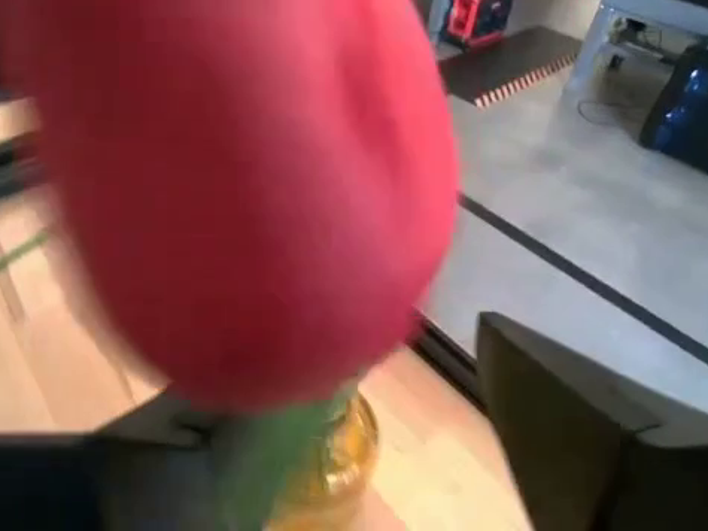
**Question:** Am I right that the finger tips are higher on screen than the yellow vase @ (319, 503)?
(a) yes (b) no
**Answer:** a

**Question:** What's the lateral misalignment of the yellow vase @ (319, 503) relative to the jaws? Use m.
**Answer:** left by 0.017 meters

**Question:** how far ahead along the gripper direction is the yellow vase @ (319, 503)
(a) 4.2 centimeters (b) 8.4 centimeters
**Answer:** b

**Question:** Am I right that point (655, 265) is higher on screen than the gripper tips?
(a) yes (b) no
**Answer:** a

